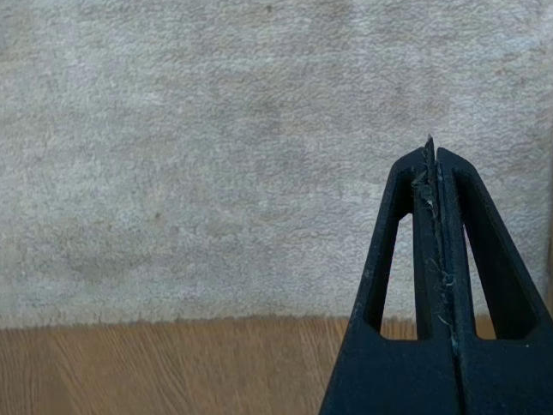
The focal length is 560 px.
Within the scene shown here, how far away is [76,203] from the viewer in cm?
53.5

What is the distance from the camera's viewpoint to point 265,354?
57.3cm

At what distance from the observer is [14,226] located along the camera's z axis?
564mm

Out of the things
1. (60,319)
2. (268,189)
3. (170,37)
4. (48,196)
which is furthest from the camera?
(60,319)

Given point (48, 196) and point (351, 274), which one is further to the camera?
point (48, 196)

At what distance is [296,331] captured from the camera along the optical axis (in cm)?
55.3

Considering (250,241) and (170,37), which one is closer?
(170,37)

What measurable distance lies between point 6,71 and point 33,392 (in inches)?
14.17

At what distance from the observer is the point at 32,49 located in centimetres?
48.2

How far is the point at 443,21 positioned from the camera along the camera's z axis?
1.305 feet

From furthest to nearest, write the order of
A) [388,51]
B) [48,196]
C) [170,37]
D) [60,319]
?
[60,319]
[48,196]
[170,37]
[388,51]

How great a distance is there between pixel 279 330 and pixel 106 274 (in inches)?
6.69

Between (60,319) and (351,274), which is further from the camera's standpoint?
(60,319)

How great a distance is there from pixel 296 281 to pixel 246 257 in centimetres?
5.0

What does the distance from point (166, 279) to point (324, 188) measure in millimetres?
178

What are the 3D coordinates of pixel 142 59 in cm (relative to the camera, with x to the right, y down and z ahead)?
(-10.2, -11.6, 46.3)

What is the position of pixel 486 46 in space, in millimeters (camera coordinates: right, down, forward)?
(157, -121, 396)

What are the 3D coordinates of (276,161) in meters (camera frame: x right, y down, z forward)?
(0.002, -0.038, 0.473)

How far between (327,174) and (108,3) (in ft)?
0.697

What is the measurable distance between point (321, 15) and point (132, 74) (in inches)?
6.30

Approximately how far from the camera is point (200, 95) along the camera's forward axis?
18.29 inches

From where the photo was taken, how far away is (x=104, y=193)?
1.718ft

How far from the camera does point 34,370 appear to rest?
0.658 m
